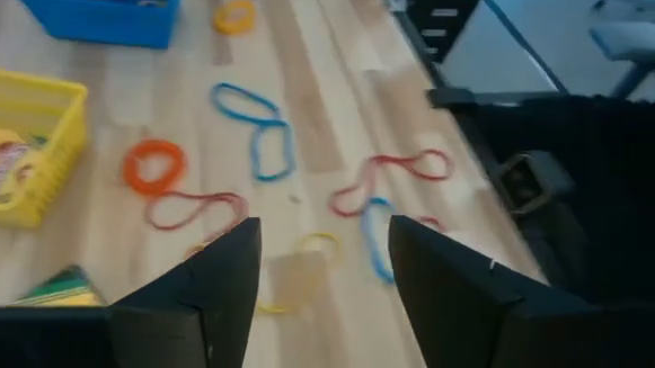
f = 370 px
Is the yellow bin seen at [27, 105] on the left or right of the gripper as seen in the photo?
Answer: Left.
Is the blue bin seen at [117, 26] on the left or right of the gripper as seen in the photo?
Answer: Left.
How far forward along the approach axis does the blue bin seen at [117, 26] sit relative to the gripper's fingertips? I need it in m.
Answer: 0.304 meters.
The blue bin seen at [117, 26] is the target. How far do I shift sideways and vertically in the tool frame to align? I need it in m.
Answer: Left: 0.196 meters; up: 0.066 meters.
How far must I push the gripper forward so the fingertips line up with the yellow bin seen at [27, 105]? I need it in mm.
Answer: 197 millimeters.
